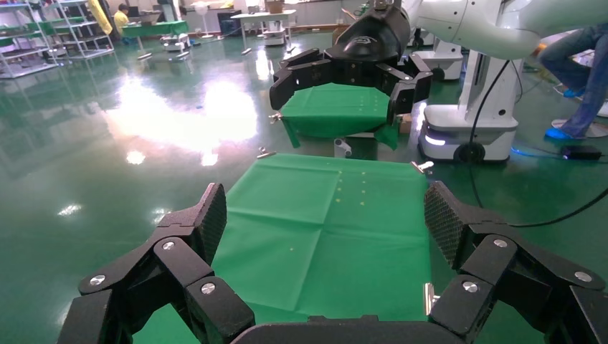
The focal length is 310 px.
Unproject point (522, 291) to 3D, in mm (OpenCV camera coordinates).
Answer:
(70, 37, 99)

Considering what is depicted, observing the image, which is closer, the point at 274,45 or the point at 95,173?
the point at 95,173

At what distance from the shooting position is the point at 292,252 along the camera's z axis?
735 millimetres

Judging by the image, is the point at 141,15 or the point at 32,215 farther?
the point at 141,15

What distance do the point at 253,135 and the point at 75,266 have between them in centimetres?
155.3

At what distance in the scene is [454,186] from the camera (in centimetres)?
185.0

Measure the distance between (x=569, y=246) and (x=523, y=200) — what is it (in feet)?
1.150

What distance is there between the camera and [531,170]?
6.391 feet

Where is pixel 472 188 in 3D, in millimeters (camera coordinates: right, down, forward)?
(981, 72, 1813)

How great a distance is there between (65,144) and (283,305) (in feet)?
9.009

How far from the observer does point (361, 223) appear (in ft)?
2.688

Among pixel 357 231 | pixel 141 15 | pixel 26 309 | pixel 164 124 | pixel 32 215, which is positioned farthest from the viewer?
pixel 141 15

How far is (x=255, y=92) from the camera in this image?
11.750 feet

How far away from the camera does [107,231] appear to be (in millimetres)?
1676

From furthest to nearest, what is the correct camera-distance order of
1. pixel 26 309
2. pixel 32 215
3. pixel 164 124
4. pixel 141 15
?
pixel 141 15 → pixel 164 124 → pixel 32 215 → pixel 26 309

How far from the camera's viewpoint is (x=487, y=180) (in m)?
1.856

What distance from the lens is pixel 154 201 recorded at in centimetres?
189.1

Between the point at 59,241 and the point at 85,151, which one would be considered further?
the point at 85,151

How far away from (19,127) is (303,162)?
122.79 inches

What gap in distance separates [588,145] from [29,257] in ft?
11.167

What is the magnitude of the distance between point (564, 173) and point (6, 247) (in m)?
3.175

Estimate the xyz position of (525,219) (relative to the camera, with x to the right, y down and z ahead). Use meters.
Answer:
(1.115, 0.221, 1.560)

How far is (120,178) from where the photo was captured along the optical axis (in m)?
2.101
